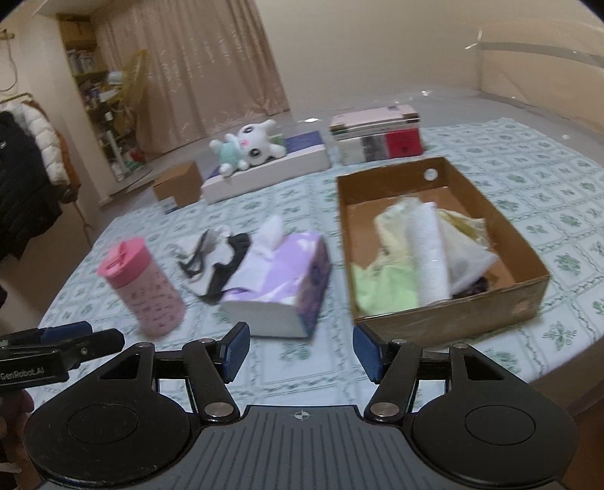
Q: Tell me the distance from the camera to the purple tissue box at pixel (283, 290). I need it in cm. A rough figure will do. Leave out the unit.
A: 30
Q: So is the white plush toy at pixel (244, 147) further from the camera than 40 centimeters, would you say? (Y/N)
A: Y
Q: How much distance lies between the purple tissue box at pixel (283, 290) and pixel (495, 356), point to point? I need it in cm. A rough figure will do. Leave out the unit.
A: 24
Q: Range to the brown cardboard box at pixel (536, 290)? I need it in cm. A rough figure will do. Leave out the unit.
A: 21
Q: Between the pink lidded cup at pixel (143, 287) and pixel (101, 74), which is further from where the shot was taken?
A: pixel (101, 74)
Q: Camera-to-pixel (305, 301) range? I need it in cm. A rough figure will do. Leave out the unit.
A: 31
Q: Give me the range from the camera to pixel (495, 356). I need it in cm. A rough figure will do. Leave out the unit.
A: 22
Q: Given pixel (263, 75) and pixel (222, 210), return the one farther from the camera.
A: pixel (263, 75)
